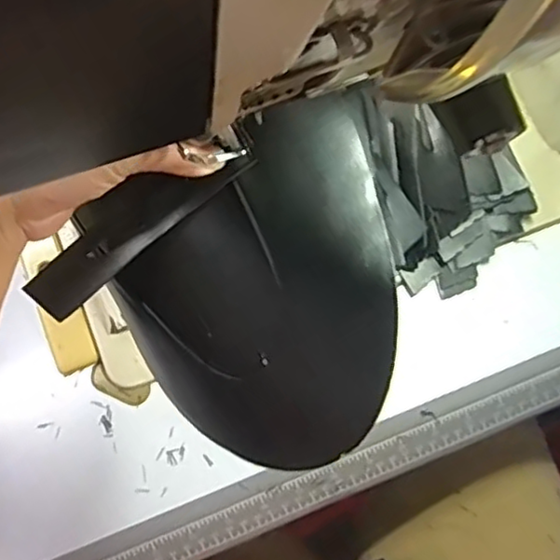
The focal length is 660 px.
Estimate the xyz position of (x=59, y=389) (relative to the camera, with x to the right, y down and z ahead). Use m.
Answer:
(-0.154, 0.076, 0.450)

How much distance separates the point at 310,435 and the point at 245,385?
36 millimetres

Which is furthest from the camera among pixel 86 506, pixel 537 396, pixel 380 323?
pixel 537 396

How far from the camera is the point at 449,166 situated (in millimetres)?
460

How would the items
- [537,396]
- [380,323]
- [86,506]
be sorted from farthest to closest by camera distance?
1. [537,396]
2. [86,506]
3. [380,323]

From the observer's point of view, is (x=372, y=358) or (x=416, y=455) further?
(x=416, y=455)

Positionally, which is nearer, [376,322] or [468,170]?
[376,322]

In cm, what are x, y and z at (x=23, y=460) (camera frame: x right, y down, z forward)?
(-17.1, 12.0, 43.1)

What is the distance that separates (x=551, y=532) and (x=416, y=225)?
28.2 centimetres

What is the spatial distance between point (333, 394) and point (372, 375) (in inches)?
0.79

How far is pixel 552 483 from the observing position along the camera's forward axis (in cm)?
59.0

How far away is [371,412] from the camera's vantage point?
29.4cm

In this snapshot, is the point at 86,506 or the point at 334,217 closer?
the point at 334,217

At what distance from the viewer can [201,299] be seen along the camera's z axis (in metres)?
0.31

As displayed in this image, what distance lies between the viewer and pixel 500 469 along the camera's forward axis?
584 mm

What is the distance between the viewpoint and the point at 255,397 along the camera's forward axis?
30.8 centimetres

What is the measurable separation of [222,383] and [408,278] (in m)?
0.21

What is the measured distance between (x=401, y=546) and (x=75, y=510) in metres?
0.29

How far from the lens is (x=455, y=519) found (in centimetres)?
56.9

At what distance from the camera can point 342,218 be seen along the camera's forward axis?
0.956 ft

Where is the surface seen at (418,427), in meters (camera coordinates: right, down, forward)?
(0.091, 0.097, 0.463)

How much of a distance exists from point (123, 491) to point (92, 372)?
0.267ft

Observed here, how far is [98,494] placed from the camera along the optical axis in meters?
0.43
